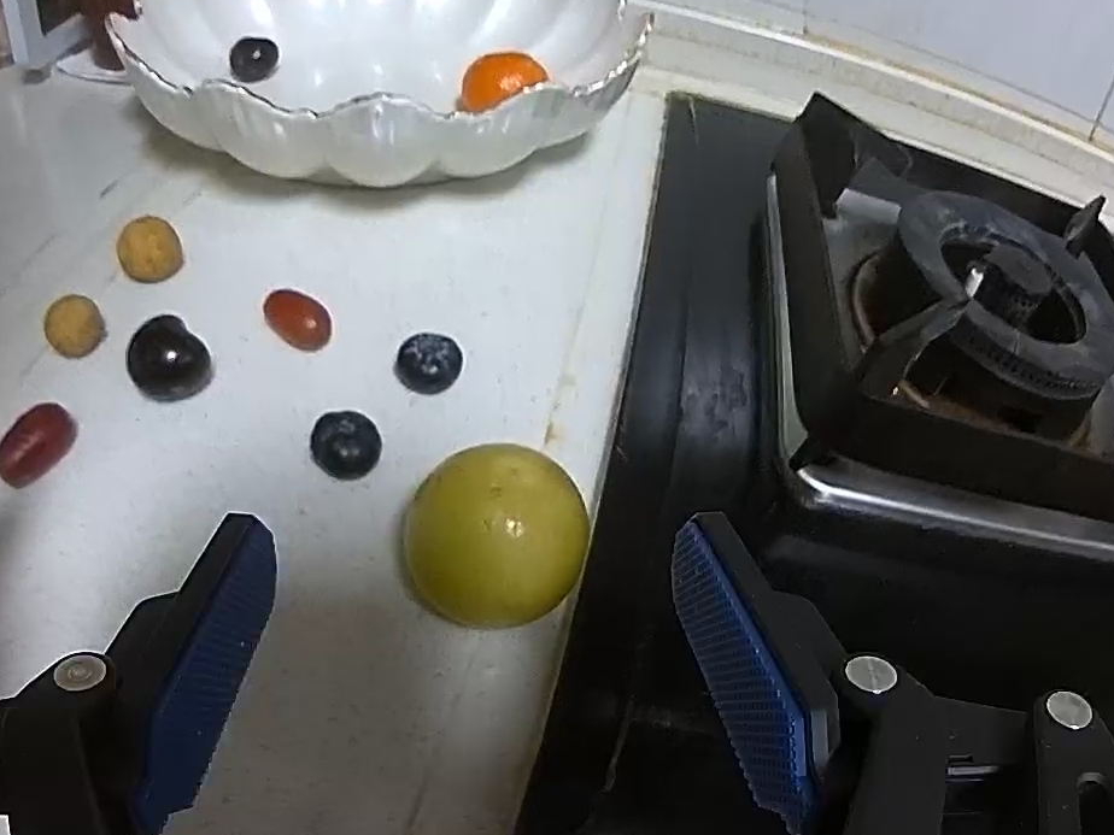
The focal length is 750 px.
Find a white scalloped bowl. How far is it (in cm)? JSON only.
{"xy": [271, 137], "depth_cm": 28.0}
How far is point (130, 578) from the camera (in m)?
0.189
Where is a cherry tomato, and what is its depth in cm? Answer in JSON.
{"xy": [295, 321], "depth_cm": 25.8}
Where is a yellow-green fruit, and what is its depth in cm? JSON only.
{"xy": [496, 533], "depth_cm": 16.8}
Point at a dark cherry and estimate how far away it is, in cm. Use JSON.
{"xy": [166, 358], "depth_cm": 22.8}
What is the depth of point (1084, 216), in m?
0.279
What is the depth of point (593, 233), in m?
0.328
